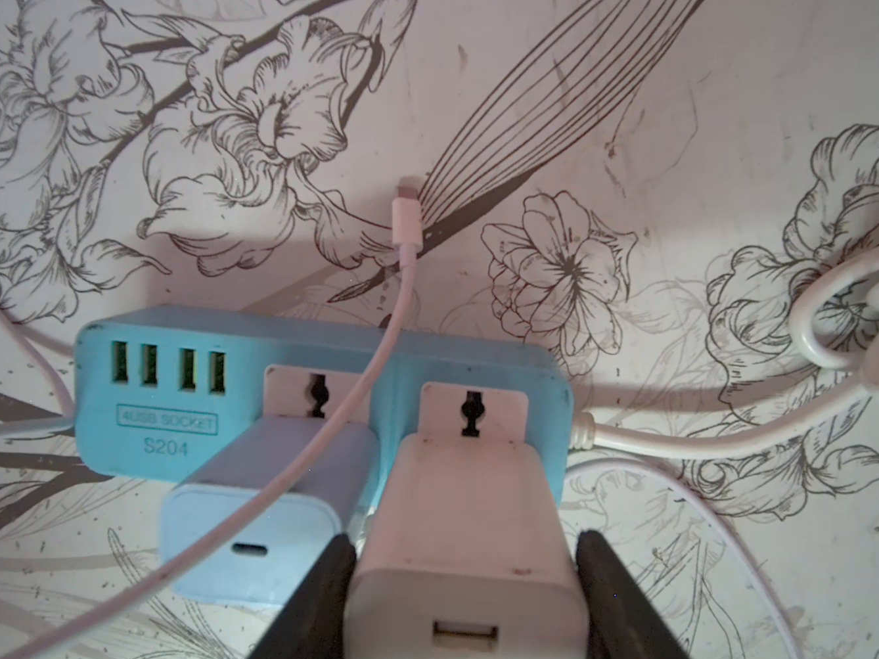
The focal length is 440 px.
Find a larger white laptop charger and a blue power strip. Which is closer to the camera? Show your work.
Larger white laptop charger: at (465, 606), depth ≈ 7.7 cm
Blue power strip: at (171, 366), depth ≈ 14.0 cm
Comparison: 7.7 < 14.0
Answer: larger white laptop charger
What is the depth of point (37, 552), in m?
0.18
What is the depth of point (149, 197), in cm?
16.4
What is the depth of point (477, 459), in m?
0.12
